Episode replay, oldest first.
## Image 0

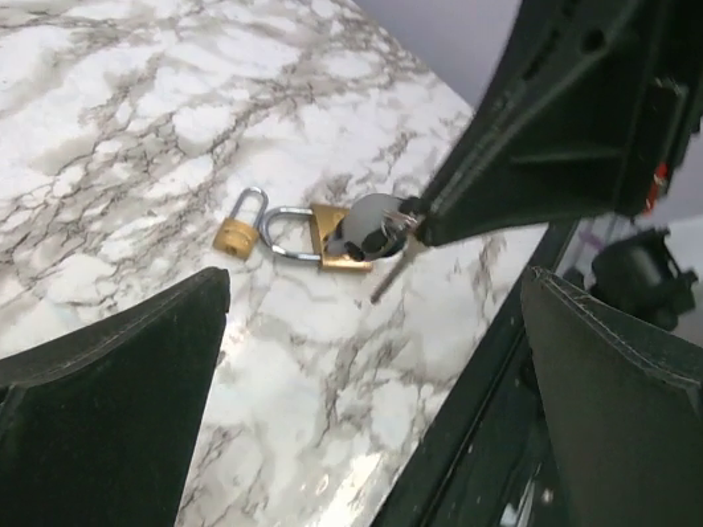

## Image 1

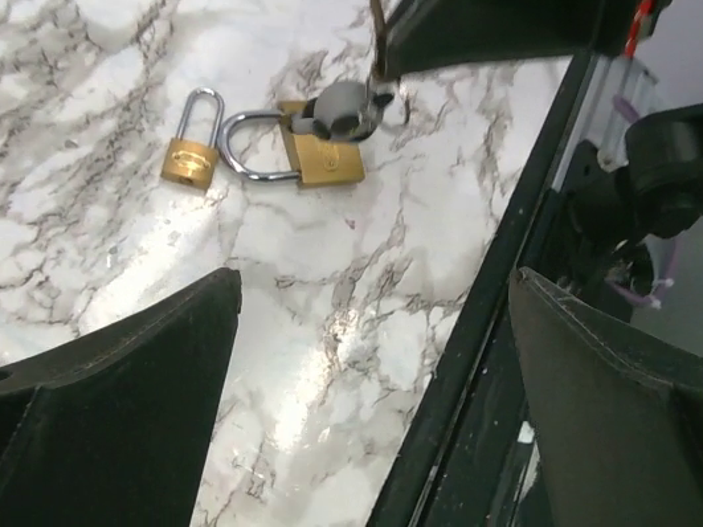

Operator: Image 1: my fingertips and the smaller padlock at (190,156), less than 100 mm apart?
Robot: No.
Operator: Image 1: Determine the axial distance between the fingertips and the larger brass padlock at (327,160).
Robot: Roughly 187 mm ahead of the tips.
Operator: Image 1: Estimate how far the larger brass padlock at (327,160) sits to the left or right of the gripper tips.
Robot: Just about 42 mm to the left.
